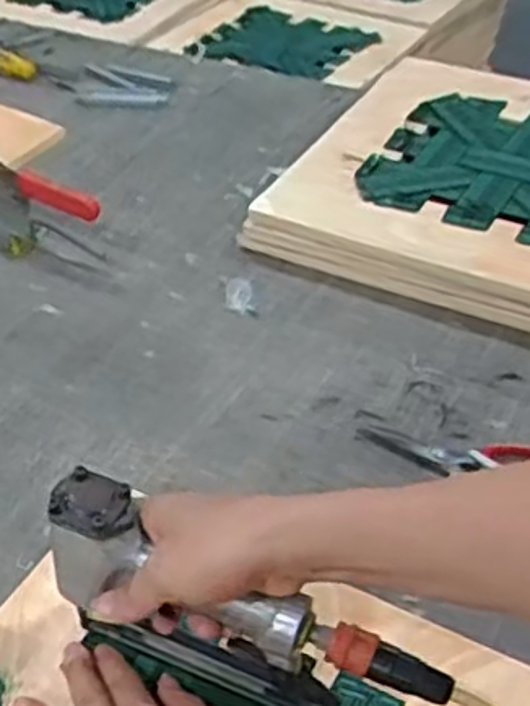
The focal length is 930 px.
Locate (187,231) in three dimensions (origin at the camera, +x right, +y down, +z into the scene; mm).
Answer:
(-89, -133, 1081)

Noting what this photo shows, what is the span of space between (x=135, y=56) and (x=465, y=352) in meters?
0.766

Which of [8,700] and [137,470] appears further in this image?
[137,470]

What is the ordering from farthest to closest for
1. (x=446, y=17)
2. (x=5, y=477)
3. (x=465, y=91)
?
(x=446, y=17) → (x=465, y=91) → (x=5, y=477)

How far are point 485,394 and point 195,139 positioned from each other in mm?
580

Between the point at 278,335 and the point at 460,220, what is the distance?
21.8cm

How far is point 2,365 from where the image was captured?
2.960ft

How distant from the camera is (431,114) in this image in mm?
1154

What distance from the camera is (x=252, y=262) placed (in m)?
1.027

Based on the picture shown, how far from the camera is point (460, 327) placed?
937 millimetres

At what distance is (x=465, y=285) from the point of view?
36.38 inches

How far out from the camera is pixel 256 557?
502 millimetres

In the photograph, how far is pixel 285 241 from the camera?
100.9cm

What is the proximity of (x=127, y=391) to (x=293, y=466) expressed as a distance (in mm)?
184

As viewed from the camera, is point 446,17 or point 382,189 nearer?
point 382,189

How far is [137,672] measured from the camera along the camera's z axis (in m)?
0.608

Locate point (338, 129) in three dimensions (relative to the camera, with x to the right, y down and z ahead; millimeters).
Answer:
(83, -253, 1133)

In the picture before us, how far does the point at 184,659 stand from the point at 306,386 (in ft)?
1.083

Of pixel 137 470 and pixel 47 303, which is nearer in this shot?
pixel 137 470

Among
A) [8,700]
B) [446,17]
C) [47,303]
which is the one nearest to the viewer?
[8,700]

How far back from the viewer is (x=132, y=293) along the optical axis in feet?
3.290

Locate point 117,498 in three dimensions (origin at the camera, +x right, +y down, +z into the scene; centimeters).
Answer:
(-9.0, 8.9, 55.9)

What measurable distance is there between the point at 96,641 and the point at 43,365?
35.2 centimetres
